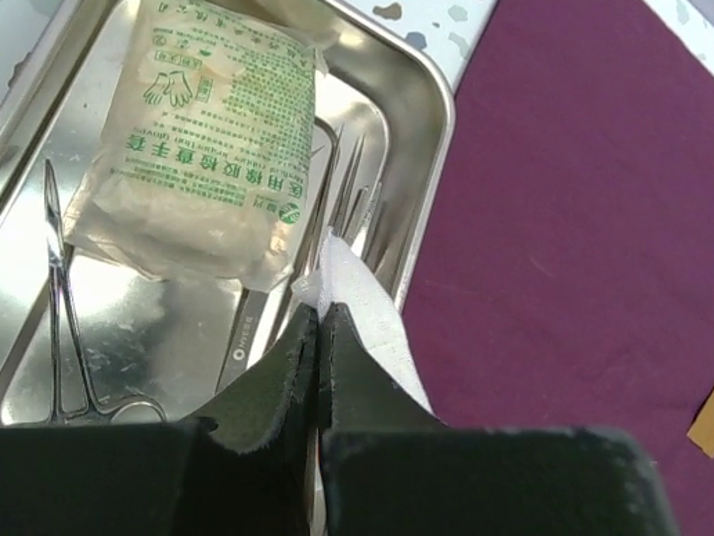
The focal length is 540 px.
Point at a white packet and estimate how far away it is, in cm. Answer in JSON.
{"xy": [195, 183], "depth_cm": 20.2}
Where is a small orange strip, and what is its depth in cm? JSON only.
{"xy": [705, 432], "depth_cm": 36.0}
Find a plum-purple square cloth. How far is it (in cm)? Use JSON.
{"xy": [603, 269], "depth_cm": 34.1}
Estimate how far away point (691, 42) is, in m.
0.437
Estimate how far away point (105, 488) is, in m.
0.031
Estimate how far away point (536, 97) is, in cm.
33.8
